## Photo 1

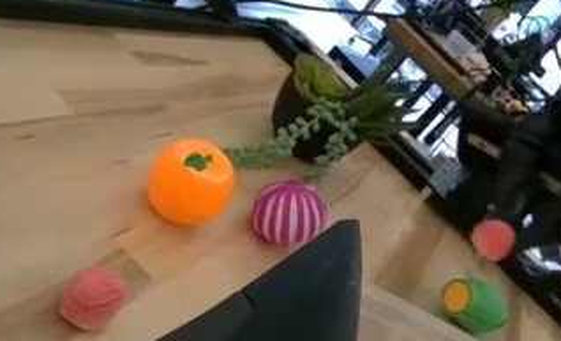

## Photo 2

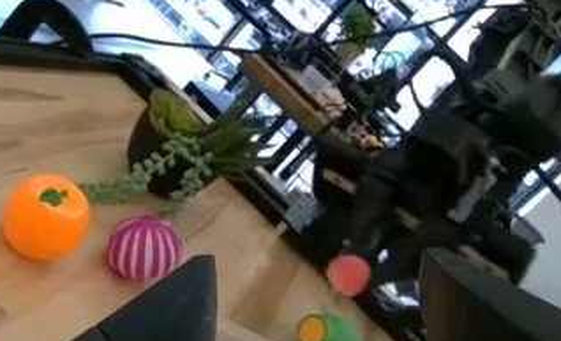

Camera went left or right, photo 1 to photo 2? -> right
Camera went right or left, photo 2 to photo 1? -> left
